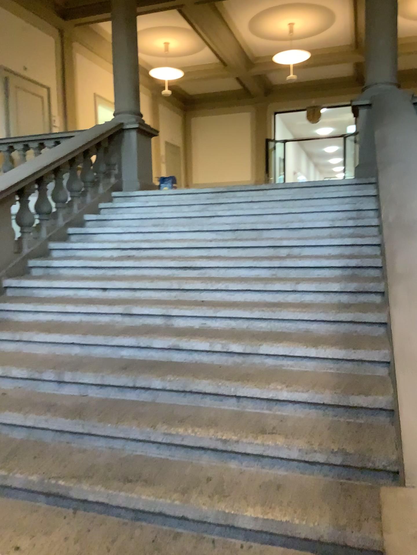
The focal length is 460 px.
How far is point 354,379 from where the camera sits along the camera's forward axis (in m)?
2.55

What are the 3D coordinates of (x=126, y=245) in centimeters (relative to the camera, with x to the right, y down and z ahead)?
(-82, -27, 468)

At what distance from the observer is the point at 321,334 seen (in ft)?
9.66

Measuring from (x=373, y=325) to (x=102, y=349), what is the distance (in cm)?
179

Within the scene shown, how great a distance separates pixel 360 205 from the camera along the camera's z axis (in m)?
4.56

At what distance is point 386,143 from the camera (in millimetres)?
3518

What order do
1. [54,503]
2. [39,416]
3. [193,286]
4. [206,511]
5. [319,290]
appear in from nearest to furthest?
[206,511]
[54,503]
[39,416]
[319,290]
[193,286]

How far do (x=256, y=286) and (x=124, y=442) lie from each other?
1.59m

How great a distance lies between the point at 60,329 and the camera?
344cm

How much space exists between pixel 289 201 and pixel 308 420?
3006 millimetres

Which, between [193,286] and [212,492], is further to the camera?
[193,286]

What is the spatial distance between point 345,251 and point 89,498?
2.70m

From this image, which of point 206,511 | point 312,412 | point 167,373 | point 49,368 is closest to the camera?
point 206,511

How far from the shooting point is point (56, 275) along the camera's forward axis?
427 cm

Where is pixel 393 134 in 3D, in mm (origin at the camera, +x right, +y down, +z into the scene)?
(1393, -1031, 3484)

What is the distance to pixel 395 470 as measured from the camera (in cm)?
200

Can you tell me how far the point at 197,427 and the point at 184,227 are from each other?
2.82 metres

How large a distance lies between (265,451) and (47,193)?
12.0ft

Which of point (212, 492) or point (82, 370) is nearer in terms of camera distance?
point (212, 492)

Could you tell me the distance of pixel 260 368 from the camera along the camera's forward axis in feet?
9.03

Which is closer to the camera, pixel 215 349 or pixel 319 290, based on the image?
pixel 215 349

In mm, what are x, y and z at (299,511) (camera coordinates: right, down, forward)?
(380, 994, 1915)

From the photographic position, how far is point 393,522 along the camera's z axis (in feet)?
3.29
